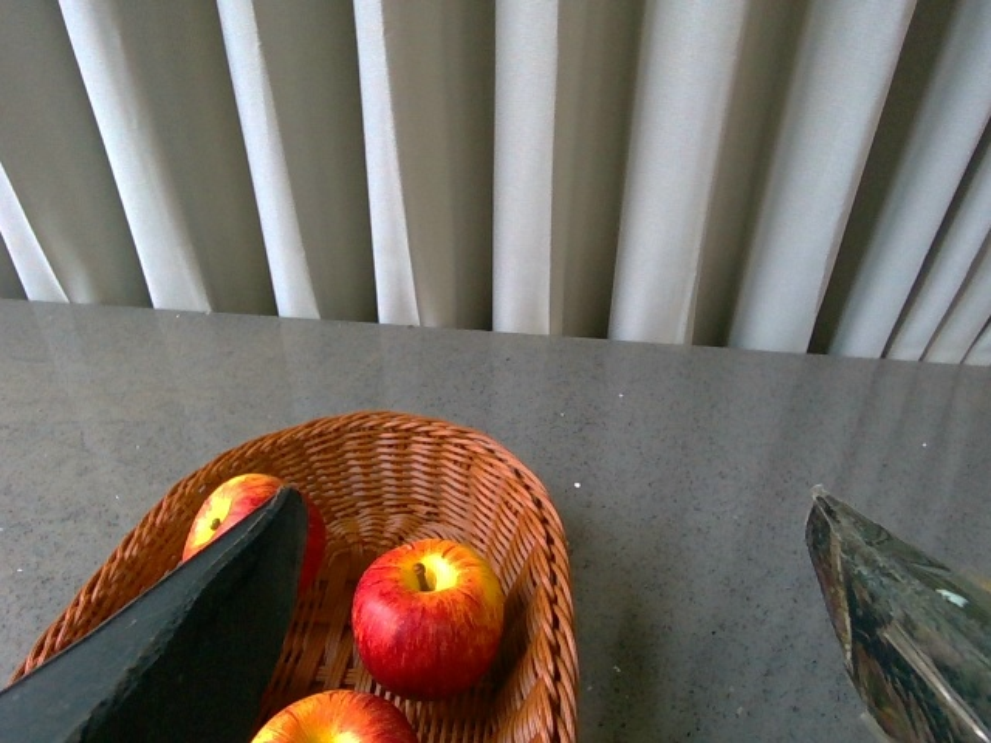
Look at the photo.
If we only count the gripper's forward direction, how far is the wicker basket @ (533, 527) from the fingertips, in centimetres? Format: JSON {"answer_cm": 17.7}
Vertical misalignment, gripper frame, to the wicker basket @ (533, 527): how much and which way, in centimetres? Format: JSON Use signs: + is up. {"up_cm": -17.3}
